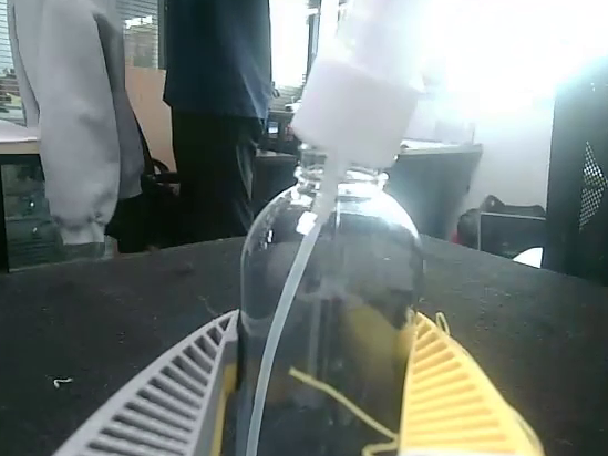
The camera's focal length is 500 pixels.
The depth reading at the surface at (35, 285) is 334 mm.
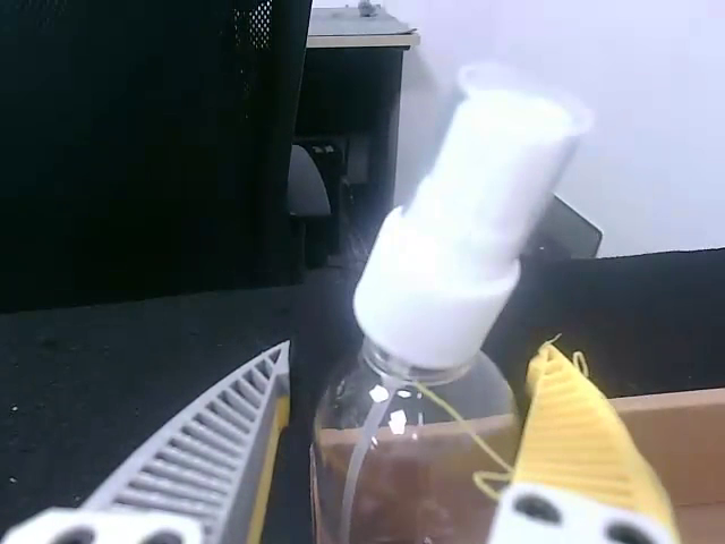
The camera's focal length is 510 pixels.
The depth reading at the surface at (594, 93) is 1076 mm.
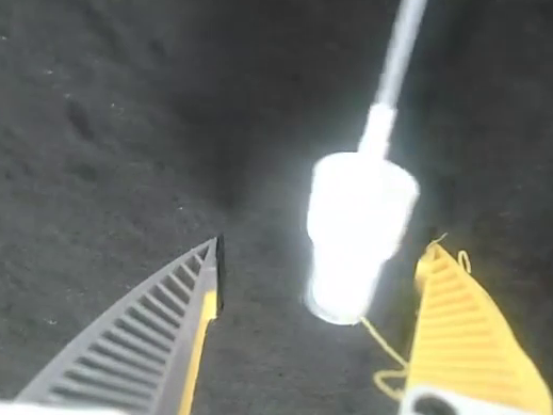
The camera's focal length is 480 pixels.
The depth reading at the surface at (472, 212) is 136 mm.
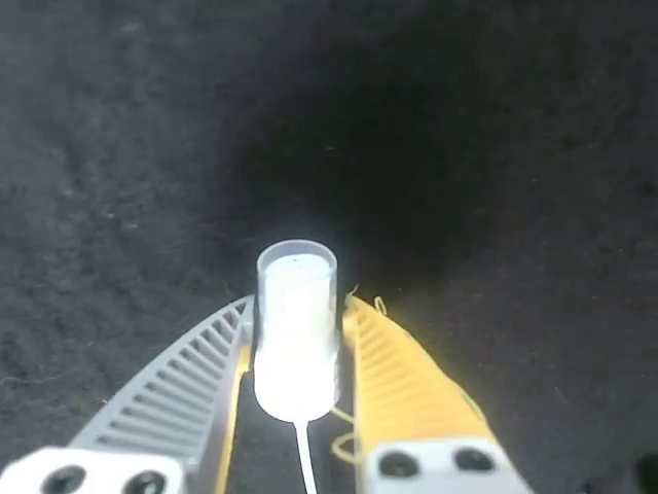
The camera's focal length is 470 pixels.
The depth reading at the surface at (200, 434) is 83 mm.
